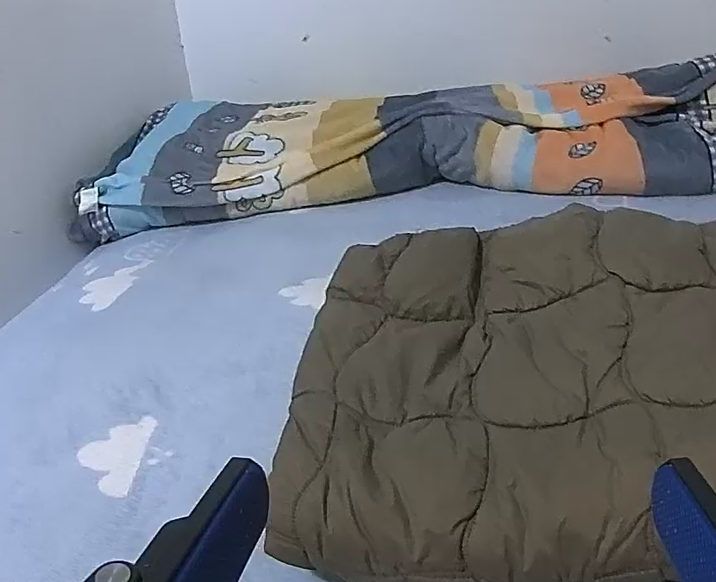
<question>In this picture, how far from the camera is pixel (261, 247)?</question>
<answer>0.794m.</answer>
<question>Checking: how far is pixel (91, 128) from my camera right now?</question>
<answer>1.006m.</answer>
<question>Tell me whether pixel (18, 286) is closer to the camera than the brown quilted jacket at (637, 396).</question>
<answer>No.</answer>
<question>From this vantage point, how far off is pixel (430, 5)?</question>
<answer>1.127m.</answer>
<question>how far between the brown quilted jacket at (637, 396) and pixel (137, 33)</question>
<answer>1.318m.</answer>
<question>I want to know how far the blue cloud-print bed sheet at (59, 396) is from the camera.</question>
<answer>0.560m.</answer>
